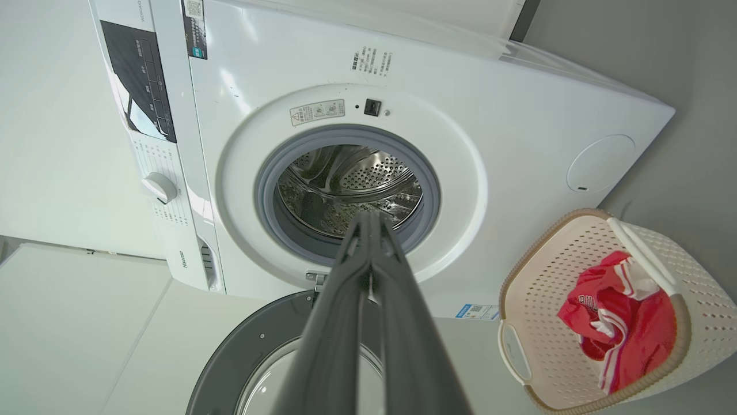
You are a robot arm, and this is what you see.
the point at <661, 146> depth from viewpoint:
45.3 centimeters
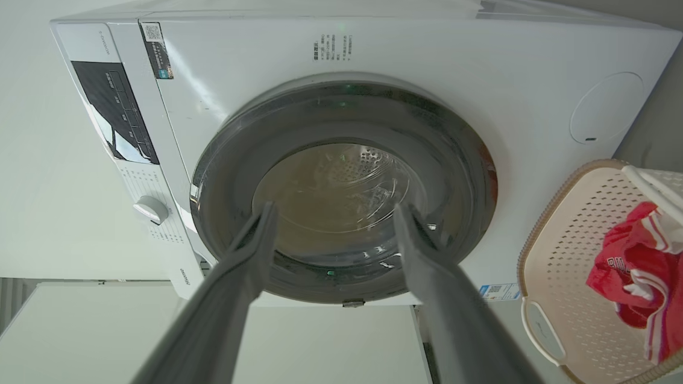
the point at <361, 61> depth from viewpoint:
37.8 centimeters
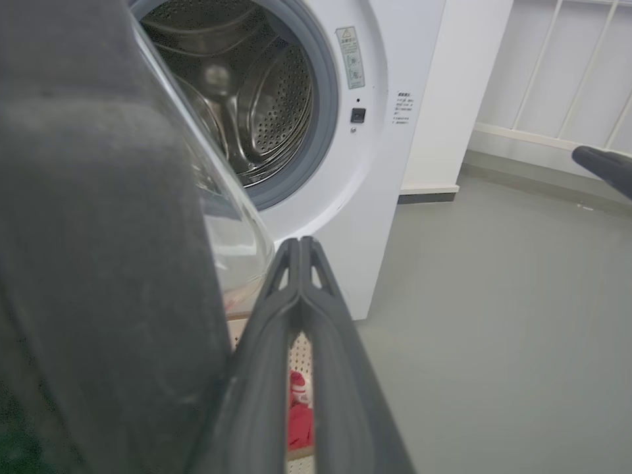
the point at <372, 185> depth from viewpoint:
55.6 centimeters
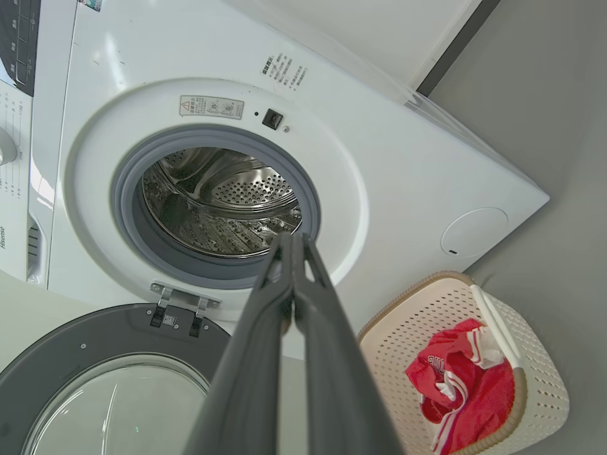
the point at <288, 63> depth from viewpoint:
35.9 centimeters
